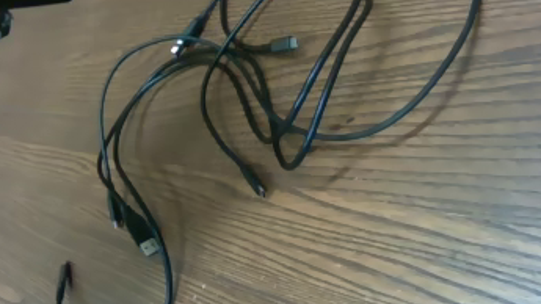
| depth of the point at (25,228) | 55.7 centimetres. |
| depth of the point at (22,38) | 77.1 centimetres. |
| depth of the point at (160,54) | 51.5 centimetres. |
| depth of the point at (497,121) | 28.1 centimetres. |
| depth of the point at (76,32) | 65.9 centimetres. |
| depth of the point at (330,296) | 30.3 centimetres. |
